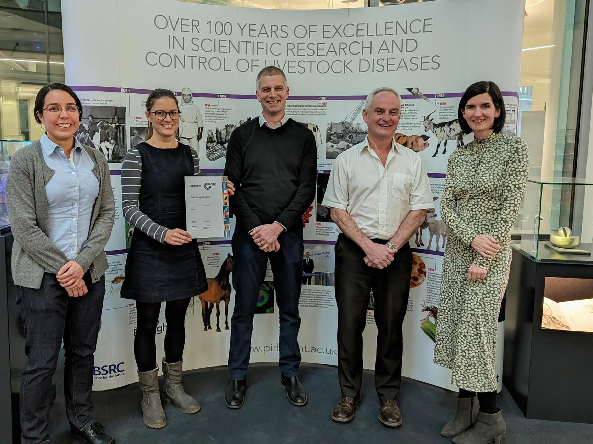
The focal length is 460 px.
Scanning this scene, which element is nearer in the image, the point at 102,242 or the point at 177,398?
the point at 102,242

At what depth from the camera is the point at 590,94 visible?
4.27 m

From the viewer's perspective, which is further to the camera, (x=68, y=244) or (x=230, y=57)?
(x=230, y=57)

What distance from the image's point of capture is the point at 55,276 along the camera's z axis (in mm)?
2277

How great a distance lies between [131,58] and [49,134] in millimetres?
1164

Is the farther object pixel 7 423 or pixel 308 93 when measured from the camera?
pixel 308 93

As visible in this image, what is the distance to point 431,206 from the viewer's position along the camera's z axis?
2891 mm

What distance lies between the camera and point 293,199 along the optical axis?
3.06m

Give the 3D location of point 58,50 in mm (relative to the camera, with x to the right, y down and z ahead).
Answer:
(-2248, -1622, 4334)

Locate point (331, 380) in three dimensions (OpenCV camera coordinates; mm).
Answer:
(267, 1225, 3576)

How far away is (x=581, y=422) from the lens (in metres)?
3.04

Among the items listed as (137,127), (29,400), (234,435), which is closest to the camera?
(29,400)

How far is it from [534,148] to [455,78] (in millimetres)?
1545

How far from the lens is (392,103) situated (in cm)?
281

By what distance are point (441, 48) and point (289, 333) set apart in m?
2.28

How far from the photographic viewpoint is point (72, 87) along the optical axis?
3114mm

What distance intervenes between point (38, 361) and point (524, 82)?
171 inches

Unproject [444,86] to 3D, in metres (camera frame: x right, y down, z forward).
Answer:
(1.05, -0.96, 3.33)

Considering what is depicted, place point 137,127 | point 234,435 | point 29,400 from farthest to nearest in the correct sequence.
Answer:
point 137,127, point 234,435, point 29,400

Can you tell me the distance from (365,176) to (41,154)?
5.89 feet

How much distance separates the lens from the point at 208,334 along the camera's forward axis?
373 cm

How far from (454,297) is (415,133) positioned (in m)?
1.32

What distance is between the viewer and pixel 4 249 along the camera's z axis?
2380 millimetres
